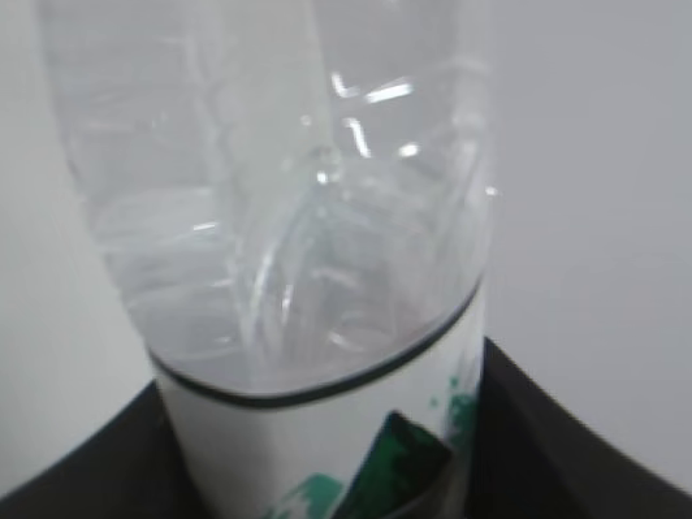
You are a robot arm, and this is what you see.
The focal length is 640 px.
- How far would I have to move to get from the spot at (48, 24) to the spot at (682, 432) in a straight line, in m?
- 0.367 m or so.
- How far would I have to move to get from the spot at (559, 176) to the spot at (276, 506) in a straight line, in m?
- 0.321 m or so.
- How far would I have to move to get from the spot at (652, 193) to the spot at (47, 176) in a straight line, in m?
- 0.313 m or so.
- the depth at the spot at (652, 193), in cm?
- Maybe 36.2 cm.
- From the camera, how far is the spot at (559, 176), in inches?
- Roughly 14.4 in.
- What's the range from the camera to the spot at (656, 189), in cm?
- Estimated at 36.1 cm.
